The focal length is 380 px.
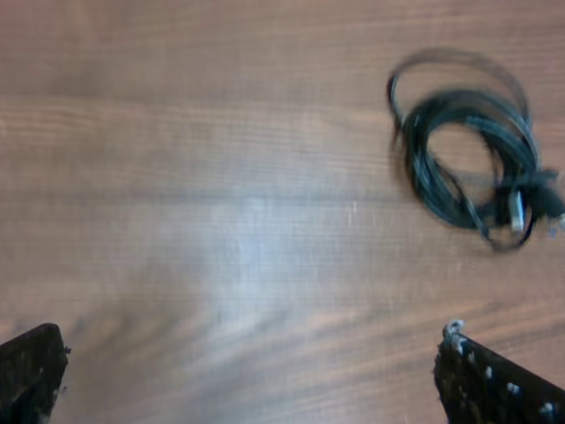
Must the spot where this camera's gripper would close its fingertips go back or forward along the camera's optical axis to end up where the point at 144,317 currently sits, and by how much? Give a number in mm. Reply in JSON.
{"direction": "forward", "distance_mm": 165}

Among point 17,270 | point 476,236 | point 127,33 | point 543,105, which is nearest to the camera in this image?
point 17,270

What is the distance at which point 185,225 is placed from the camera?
11.02 inches

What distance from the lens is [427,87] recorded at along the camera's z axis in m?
0.355

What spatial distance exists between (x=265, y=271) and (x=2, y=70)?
25.3cm

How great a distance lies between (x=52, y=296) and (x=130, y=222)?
72 mm

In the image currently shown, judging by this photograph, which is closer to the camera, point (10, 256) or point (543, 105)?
point (10, 256)

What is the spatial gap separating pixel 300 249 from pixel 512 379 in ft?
0.739

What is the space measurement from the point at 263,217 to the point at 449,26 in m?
0.266

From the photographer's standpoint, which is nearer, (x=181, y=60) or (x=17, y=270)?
(x=17, y=270)

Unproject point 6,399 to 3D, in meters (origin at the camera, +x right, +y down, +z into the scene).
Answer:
(-0.054, 0.037, 0.071)

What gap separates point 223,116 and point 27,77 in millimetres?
153

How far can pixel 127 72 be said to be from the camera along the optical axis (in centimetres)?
29.7

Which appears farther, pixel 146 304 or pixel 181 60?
pixel 181 60

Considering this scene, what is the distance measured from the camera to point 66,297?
251 mm

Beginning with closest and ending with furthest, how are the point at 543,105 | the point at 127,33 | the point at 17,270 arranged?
the point at 17,270, the point at 127,33, the point at 543,105

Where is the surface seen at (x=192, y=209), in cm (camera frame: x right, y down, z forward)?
(-6.8, -0.2, 28.4)

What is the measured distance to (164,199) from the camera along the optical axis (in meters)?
0.281

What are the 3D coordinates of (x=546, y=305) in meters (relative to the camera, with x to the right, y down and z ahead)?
(0.219, 0.078, 0.331)

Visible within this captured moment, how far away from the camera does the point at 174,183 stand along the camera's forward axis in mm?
285

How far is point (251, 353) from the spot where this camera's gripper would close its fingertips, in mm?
189

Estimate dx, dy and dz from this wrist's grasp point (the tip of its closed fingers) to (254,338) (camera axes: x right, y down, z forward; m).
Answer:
(-0.012, 0.057, 0.178)

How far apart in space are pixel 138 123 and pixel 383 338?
0.250 metres

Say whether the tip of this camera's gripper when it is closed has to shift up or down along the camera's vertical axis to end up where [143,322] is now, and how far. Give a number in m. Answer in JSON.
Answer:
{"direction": "down", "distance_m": 0.043}

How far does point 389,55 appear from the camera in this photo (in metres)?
0.354

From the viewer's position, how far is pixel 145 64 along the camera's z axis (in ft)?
0.991

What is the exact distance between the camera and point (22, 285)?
247 mm
